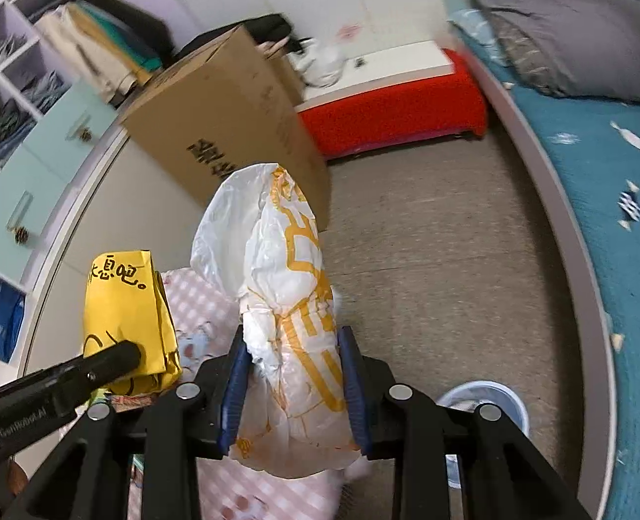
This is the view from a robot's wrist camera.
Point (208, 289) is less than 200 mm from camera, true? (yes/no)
No.

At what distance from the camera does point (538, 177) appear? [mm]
683 mm.

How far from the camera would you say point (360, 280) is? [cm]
111.7 cm.

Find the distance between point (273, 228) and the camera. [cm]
11.9 cm.

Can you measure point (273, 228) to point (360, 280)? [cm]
101.5 cm.

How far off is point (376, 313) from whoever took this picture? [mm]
1030 mm.

